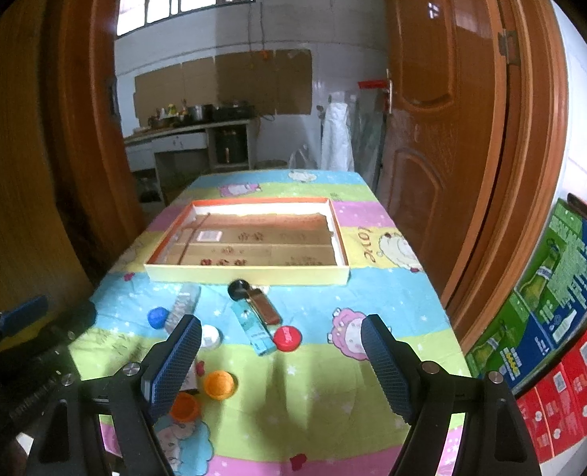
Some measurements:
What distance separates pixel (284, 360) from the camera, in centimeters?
23.5 centimeters

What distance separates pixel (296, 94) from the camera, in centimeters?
200.5 centimeters

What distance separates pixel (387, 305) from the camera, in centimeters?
29.8 centimeters

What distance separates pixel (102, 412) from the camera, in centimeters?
5.0 centimeters

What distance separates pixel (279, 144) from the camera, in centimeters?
222.5 centimeters

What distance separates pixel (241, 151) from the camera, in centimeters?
187.0 centimeters

